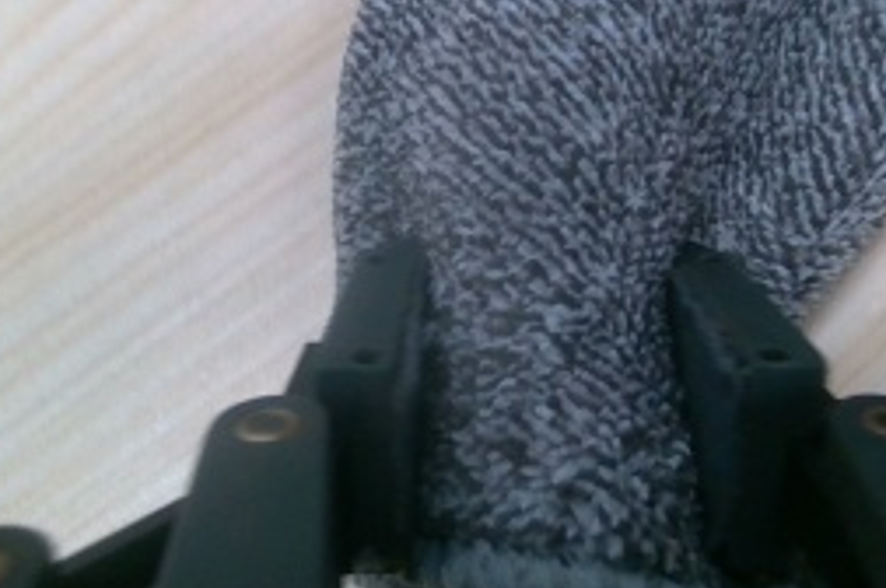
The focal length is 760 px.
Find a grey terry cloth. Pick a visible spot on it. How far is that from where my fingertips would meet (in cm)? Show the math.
Where the fingertips would meet: pixel (531, 302), depth: about 11.4 cm
Grey terry cloth: pixel (684, 22), depth: about 10.1 cm
Ahead = object depth - fingertip depth = 10.1 - 11.4 = -1.3 cm
Right of the fingertips: about 1.9 cm
Down from the fingertips: about -3.8 cm
Straight-line distance = sqrt(ahead^2 + right^2 + down^2) = sqrt((-1.3)^2 + 1.9^2 + (-3.8)^2) = 4.4 cm
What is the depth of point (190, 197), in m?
0.143
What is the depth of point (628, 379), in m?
0.083
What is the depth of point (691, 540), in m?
0.078
